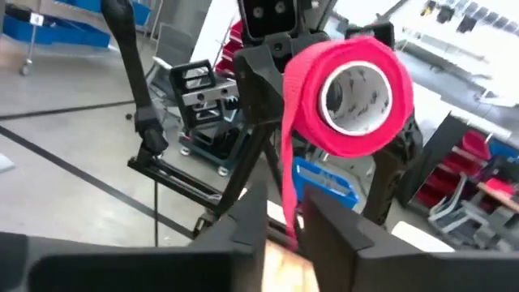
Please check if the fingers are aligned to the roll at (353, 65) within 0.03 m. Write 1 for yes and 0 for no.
0
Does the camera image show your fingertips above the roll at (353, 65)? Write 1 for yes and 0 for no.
0.
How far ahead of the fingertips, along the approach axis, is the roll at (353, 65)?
9 mm or so.
